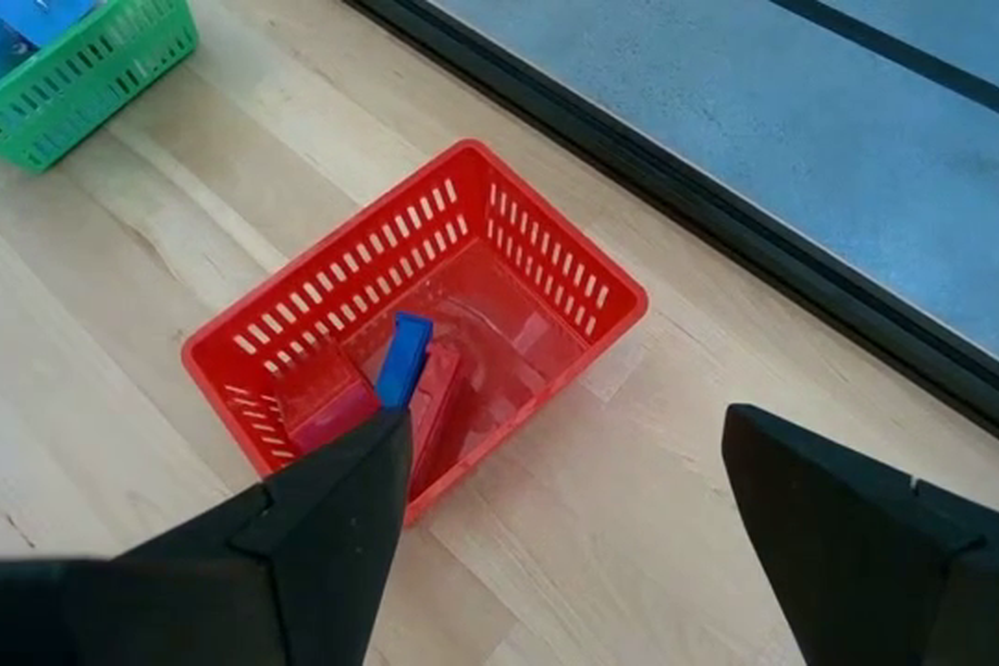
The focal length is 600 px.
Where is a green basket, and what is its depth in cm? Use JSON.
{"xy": [60, 95], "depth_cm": 31.8}
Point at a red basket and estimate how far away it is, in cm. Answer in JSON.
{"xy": [461, 252], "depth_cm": 30.5}
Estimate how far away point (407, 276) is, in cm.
29.2
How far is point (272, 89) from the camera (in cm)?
35.8
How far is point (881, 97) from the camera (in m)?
1.380
